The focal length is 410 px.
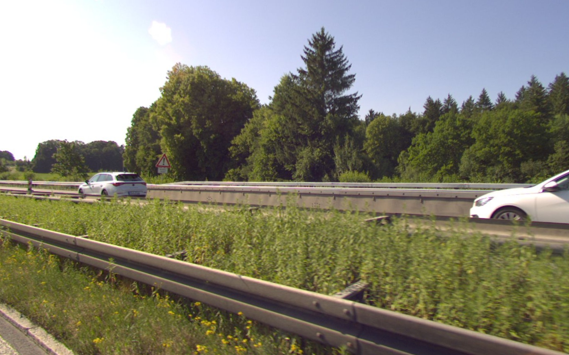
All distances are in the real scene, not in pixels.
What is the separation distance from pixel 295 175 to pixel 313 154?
555 cm

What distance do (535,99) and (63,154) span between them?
3248 inches

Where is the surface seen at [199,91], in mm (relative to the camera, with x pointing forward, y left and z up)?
(65897, 13752, 13459)

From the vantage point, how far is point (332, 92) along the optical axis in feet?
135

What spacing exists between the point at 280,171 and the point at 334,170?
10482 millimetres

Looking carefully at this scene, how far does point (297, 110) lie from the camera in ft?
131

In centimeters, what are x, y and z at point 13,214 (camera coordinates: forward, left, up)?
(750, 490, -64)

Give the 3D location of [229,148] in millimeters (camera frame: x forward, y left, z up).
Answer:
(57532, 7718, 4031)

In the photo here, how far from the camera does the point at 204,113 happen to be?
63.8m

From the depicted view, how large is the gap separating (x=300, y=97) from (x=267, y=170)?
876 centimetres

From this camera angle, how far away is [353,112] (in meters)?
39.6

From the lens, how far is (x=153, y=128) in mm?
68362

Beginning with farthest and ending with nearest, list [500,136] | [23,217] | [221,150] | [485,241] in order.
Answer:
[500,136] → [221,150] → [23,217] → [485,241]

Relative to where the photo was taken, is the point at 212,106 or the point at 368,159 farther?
the point at 212,106

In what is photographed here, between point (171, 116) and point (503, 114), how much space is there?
5884 centimetres

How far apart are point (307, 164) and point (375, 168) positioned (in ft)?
19.9

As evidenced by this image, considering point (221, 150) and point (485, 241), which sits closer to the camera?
point (485, 241)

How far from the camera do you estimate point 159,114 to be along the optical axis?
68.8 meters

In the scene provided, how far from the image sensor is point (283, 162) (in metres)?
39.6

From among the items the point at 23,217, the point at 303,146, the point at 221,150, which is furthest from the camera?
the point at 221,150

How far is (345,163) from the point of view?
35.2 m

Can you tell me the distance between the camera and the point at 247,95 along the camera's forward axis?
237 ft

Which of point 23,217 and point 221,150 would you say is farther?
point 221,150
